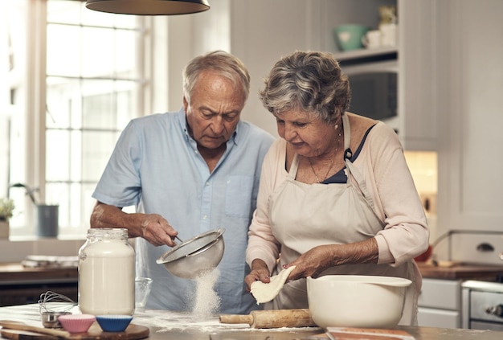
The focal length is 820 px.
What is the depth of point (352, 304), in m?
1.837
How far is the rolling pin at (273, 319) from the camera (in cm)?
197.3
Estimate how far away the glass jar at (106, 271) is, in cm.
195.1
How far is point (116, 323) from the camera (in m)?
1.790
